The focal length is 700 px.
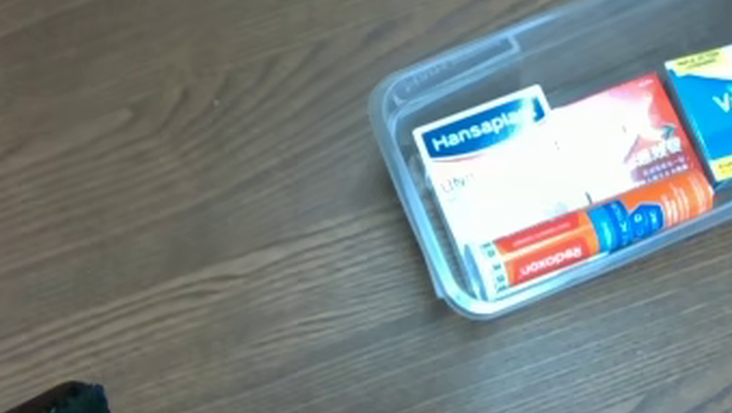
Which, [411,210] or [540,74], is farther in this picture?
[540,74]

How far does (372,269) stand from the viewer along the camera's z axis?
0.436m

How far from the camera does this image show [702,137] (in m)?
0.398

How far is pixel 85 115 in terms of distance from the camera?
1.580 feet

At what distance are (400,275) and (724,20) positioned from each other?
11.00 inches

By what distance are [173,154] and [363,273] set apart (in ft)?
0.484

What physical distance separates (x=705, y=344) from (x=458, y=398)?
0.494 feet

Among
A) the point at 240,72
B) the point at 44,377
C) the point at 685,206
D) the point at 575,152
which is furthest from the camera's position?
the point at 240,72

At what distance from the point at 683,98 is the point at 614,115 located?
46 mm

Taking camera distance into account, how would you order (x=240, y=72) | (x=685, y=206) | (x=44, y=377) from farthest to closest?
1. (x=240, y=72)
2. (x=44, y=377)
3. (x=685, y=206)

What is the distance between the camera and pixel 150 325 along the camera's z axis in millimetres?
443

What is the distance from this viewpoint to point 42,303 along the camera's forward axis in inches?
17.86

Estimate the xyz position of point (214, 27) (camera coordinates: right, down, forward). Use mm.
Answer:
(-102, -123, 488)

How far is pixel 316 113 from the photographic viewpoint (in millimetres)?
465

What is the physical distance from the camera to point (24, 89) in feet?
1.612

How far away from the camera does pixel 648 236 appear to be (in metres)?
0.366

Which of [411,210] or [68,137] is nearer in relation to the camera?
[411,210]

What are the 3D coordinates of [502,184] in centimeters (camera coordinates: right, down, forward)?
(7.9, -1.3, 39.7)

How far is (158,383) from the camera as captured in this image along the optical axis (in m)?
0.434

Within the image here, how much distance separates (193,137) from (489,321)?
0.223m

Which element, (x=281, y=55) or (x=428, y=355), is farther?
(x=281, y=55)

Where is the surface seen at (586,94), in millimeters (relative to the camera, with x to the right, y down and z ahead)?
(145, -74, 447)
